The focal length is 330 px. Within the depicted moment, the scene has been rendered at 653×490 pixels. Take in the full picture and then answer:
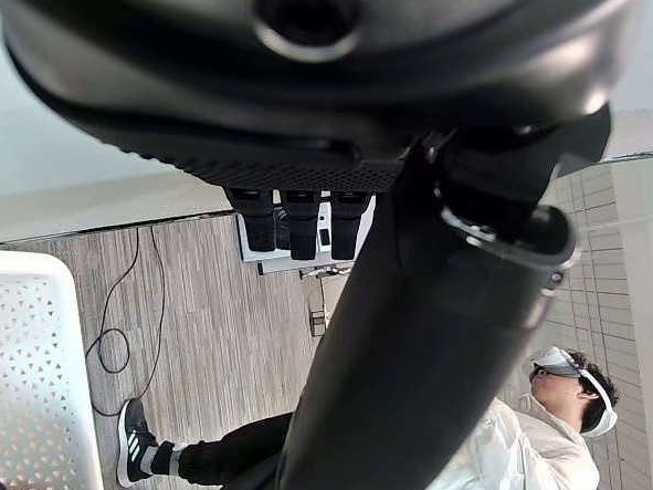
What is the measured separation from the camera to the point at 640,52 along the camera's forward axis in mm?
149

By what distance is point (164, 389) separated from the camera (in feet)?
3.53

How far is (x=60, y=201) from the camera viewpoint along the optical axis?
0.18 metres

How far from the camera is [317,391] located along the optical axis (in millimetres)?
88

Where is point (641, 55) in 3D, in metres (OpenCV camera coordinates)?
(0.145, -0.087, 0.152)

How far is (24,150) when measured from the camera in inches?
6.11

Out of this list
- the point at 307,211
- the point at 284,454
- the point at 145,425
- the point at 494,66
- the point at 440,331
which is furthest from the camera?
the point at 145,425

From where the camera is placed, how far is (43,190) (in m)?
0.17

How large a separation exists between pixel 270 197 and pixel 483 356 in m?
0.09

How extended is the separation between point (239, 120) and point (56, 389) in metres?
0.40

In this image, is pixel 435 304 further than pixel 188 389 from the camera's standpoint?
No

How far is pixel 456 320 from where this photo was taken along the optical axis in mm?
62

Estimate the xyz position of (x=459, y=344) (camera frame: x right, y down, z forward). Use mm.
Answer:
(26, 19, 64)

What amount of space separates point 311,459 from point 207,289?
1.41 metres

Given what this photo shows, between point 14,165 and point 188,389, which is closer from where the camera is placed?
point 14,165

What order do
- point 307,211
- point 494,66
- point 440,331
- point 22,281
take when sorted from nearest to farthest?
point 494,66 → point 440,331 → point 307,211 → point 22,281

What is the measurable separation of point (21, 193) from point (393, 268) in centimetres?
19.3

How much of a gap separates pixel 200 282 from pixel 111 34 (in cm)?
141.9

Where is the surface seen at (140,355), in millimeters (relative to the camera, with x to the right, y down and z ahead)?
(-557, 332, 1011)

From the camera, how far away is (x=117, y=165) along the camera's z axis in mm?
162

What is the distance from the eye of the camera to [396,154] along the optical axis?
0.06 m

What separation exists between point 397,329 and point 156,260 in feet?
3.98

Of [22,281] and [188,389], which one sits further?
[188,389]
